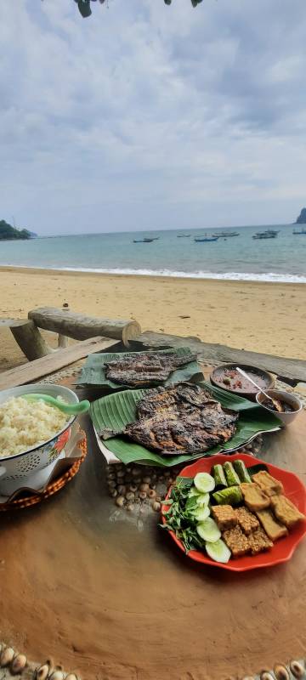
Question: Depth to the cooked dish on leaf near <181, 421>, please. Use metres.
Answer: 0.830 metres

